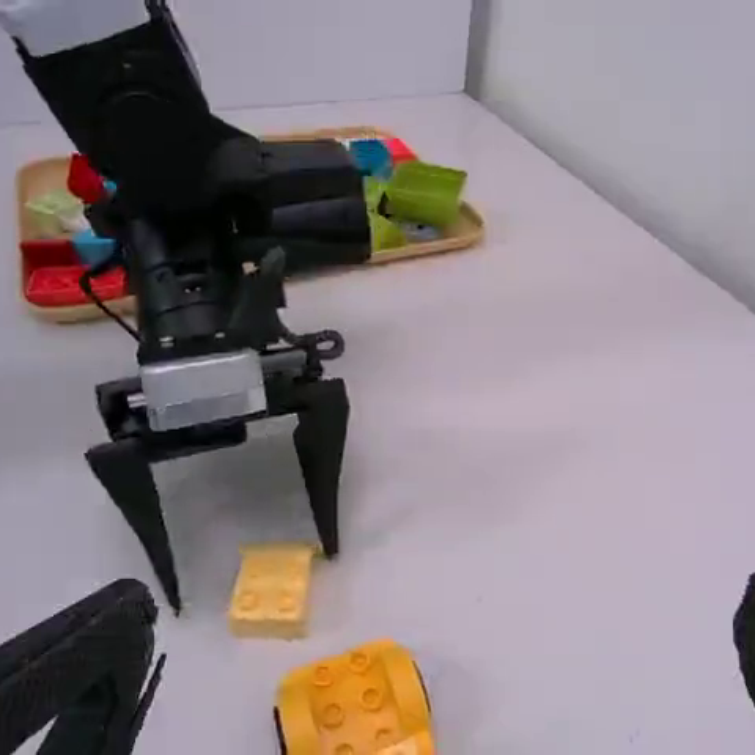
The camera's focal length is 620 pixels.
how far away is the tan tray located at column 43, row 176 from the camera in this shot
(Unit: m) 0.583 m
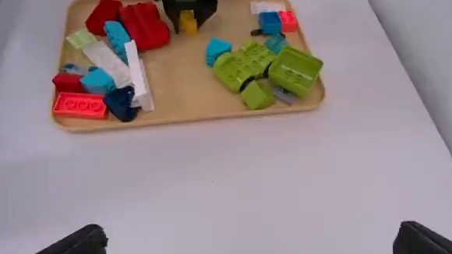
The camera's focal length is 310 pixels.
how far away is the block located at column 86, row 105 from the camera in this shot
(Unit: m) 0.400 m
